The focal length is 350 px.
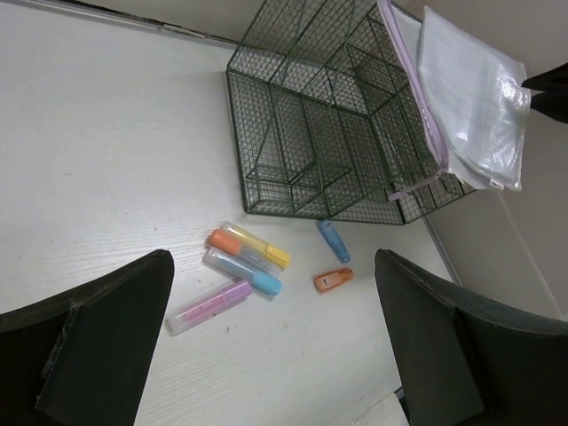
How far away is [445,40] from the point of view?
0.612m

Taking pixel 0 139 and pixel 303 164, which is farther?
pixel 303 164

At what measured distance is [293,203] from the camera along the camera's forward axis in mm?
584

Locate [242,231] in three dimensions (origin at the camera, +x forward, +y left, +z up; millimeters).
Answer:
(513, 64, -19)

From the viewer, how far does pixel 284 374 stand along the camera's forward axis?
18.68 inches

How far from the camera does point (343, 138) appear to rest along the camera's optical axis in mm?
774

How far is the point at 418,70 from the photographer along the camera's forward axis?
49.8 centimetres

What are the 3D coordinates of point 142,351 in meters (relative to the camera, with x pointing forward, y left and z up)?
(0.119, 0.049, -0.046)

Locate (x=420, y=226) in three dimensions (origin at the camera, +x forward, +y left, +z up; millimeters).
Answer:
(805, -311, -20)

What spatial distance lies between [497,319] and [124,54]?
623 mm

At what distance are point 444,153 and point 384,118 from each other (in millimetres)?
458

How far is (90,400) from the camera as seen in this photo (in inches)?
3.46

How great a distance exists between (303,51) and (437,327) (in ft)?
2.705

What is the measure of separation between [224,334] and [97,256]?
182 millimetres

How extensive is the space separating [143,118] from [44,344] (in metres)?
0.502

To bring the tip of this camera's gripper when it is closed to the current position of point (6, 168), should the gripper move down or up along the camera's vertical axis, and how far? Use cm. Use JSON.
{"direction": "up", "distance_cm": 7.3}

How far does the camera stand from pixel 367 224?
0.703 meters

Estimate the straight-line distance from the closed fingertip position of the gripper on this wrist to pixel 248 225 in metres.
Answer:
0.396

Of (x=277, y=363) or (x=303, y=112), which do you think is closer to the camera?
(x=277, y=363)

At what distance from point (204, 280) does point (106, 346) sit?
1.239ft

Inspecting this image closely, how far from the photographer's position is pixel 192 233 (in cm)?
48.3

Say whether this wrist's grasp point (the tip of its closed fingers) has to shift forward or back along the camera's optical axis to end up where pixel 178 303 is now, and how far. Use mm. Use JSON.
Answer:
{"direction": "forward", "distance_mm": 285}

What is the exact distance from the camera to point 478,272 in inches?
32.17

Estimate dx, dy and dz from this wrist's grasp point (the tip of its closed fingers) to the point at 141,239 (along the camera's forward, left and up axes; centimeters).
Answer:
(29.2, 17.9, -1.1)

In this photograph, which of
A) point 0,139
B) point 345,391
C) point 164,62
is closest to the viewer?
point 0,139

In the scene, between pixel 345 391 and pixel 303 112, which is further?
pixel 303 112

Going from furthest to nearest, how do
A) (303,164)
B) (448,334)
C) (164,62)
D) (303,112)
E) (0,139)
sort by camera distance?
(303,112)
(303,164)
(164,62)
(0,139)
(448,334)
